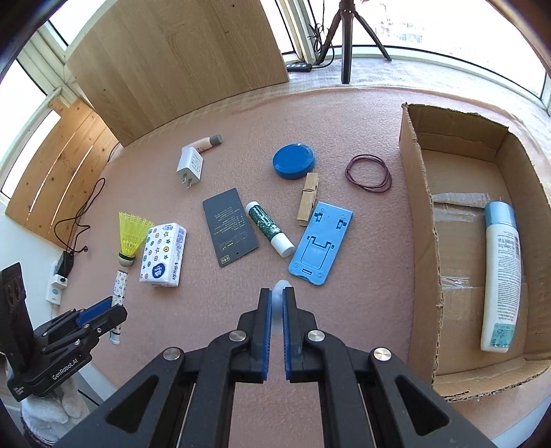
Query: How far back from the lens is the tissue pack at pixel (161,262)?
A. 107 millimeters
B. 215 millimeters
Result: B
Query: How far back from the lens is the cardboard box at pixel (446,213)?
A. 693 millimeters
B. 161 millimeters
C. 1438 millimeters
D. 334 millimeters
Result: B
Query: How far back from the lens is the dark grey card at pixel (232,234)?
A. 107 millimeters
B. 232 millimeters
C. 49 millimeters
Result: B
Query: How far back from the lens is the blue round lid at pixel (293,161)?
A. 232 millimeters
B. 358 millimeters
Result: A
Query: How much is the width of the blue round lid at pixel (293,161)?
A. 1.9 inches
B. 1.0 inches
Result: A
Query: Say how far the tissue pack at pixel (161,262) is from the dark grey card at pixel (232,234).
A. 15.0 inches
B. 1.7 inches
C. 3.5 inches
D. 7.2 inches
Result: C
